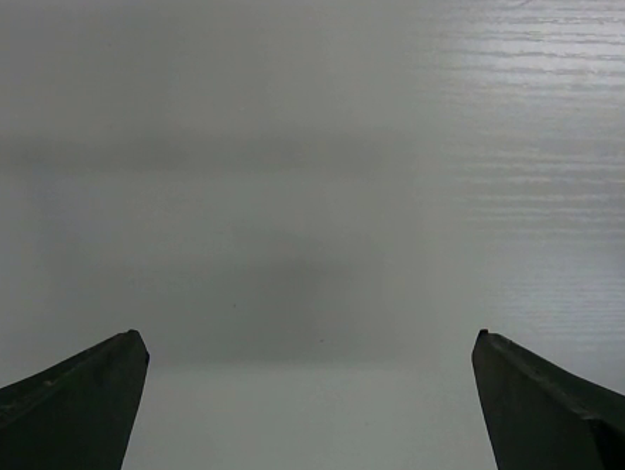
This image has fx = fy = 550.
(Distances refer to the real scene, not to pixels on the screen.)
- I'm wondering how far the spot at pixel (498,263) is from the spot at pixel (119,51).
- They're about 17 cm apart.
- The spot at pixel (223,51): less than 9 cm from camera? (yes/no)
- No
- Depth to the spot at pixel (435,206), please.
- 22 cm.
